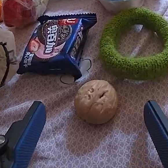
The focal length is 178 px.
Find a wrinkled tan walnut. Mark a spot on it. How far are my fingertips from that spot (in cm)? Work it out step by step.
Where the fingertips would meet: at (96, 106), depth ≈ 12.9 cm
Wrinkled tan walnut: at (96, 101), depth ≈ 12.1 cm
Forward = object depth − fingertip depth = 12.1 − 12.9 = -0.8 cm
Right of the fingertips ≈ -0.1 cm
Down from the fingertips ≈ -0.6 cm
Total distance = √(forward² + right² + down²) = √((-0.8)² + (-0.1)² + (-0.6)²) = 1.0 cm
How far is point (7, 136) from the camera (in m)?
0.07
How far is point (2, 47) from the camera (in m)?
0.15
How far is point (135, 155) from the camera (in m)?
0.11
